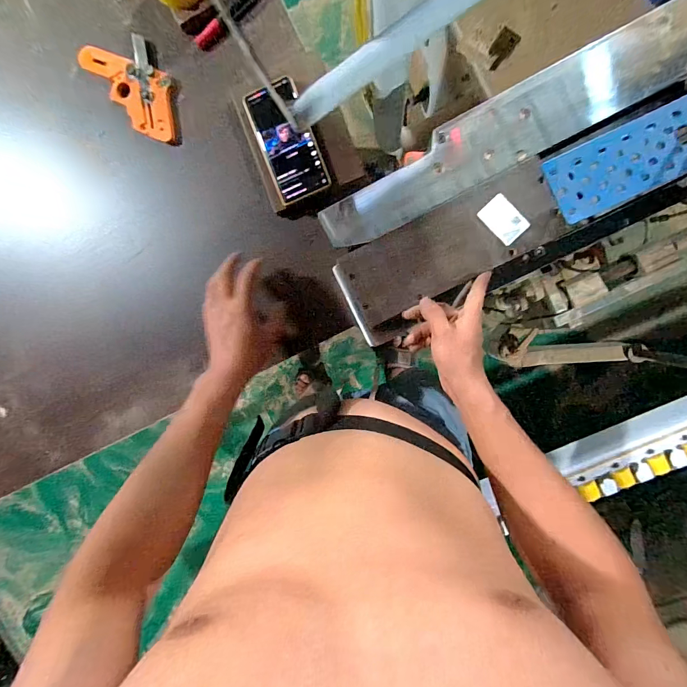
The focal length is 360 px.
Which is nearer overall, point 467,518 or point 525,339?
point 467,518

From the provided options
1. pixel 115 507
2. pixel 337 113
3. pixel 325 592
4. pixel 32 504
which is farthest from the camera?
pixel 32 504

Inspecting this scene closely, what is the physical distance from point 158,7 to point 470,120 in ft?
1.618

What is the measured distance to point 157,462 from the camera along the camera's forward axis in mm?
393

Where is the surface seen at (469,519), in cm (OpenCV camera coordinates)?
(11.4, 16.0, 32.8)

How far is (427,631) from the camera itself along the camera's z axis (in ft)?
0.691

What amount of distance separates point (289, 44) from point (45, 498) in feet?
7.026

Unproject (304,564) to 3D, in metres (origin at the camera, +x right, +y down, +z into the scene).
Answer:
(-0.028, 0.162, 0.264)

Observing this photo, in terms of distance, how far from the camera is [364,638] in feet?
0.686

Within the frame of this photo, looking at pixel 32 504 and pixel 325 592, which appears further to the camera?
pixel 32 504

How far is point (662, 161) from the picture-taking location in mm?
419

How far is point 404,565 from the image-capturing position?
0.851 feet

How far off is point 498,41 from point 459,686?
1.035 meters

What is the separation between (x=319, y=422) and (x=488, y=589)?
0.238 metres

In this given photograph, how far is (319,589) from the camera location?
241 millimetres

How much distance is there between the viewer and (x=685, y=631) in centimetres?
161.9

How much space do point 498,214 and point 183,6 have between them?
55.3cm

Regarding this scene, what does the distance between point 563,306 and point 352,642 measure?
52.6 centimetres

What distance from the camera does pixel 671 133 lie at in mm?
416

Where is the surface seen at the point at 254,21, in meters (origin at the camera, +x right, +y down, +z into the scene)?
(-0.134, -0.485, 0.544)

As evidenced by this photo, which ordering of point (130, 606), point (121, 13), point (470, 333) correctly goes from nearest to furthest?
point (130, 606) < point (470, 333) < point (121, 13)

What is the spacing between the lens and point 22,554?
1.822m

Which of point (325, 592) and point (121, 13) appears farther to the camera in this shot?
point (121, 13)
